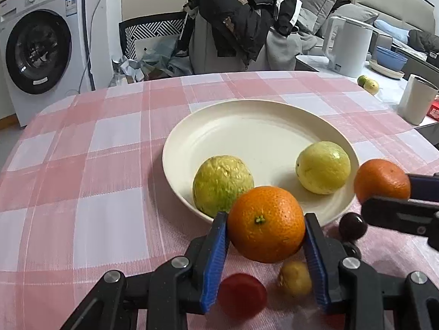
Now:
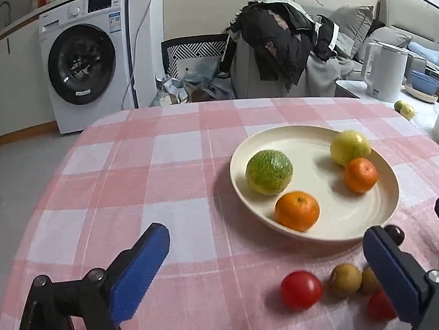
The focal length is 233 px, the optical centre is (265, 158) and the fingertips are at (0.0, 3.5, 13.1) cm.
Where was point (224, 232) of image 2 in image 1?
[158, 226]
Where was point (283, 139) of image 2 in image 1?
[230, 115]
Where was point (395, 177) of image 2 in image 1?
[355, 156]
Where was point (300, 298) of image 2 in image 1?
[242, 305]
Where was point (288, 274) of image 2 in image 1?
[225, 277]
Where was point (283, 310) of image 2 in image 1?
[224, 320]
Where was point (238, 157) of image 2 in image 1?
[175, 139]
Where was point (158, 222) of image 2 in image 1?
[92, 216]
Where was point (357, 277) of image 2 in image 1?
[307, 279]
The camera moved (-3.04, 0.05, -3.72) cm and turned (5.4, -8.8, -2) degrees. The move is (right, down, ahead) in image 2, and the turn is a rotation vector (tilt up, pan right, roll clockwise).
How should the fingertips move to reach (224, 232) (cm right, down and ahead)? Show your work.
Same point in image 1: (158, 226)
Lens distortion: too large to triangulate
Depth by eye ≈ 24.7 cm
Right of the camera ≈ -4.5 cm
Down from the camera ≈ 8.2 cm
From the fingertips = (right, down, depth) - fingertips = (-4.5, 8.2, 24.7) - (0.0, 3.5, 13.1) = (-4.5, 4.7, 11.6) cm
Between the fingers? no
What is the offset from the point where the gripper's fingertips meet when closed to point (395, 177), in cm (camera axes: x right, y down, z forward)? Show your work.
Same point in image 1: (355, 156)
Lens distortion: too large to triangulate
Depth by eye ≈ 29.2 cm
Right of the camera ≈ 18.4 cm
Down from the camera ≈ 2.7 cm
From the fingertips = (right, down, depth) - fingertips = (18.4, 2.7, 29.2) - (0.0, 3.5, 13.1) = (18.4, -0.8, 16.1) cm
Between the fingers? no
